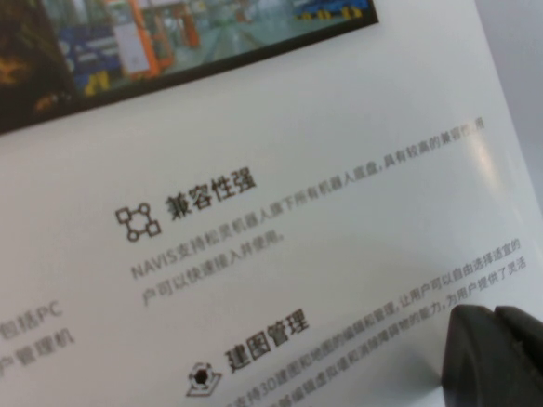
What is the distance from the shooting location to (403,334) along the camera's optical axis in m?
0.120

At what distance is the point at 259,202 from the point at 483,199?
56 millimetres

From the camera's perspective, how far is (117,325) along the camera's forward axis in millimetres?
96

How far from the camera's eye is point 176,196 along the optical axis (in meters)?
0.102

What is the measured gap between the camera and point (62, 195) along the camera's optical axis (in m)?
0.094

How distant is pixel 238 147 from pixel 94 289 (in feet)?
0.121

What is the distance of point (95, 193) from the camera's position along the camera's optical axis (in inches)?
3.79

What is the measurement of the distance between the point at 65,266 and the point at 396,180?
0.225 ft

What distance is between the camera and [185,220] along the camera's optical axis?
102 millimetres

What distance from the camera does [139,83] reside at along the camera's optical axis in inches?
3.96

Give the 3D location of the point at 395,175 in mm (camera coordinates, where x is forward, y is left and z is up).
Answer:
(121, -27, 6)

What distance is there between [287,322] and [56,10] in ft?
0.229

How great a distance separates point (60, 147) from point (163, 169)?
17mm

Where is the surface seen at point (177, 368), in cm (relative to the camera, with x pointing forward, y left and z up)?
(10.0, 1.7, -2.9)

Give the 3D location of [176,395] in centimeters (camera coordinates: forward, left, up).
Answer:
(9.9, 1.7, -3.4)

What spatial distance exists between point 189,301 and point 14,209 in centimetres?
3.3

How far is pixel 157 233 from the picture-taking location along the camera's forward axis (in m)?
0.100

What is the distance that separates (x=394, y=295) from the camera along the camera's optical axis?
0.118 metres
